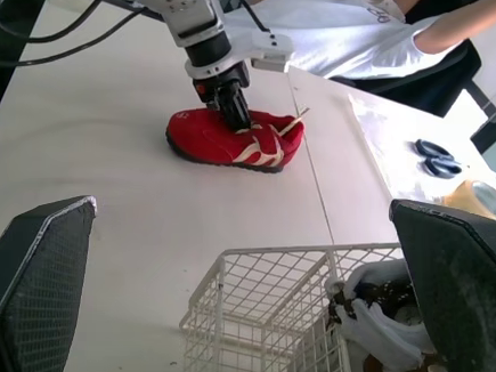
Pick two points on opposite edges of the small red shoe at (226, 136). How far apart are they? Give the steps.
Actual span ≈ 15.4 cm
Edges: (168, 129), (298, 146)
Span in pixels = sqrt((298 - 168)^2 + (146 - 129)^2) = 131 px
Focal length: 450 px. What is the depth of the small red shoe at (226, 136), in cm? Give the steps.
Distance from the camera = focal length * actual span / span in pixels = 450 * 15.4 / 131 = 52.9 cm
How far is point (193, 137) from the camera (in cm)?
48.8
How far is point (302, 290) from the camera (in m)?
0.325
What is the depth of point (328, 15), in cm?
98.5
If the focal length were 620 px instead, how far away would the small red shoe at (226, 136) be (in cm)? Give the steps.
Distance from the camera = focal length * actual span / span in pixels = 620 * 15.4 / 131 = 72.9 cm
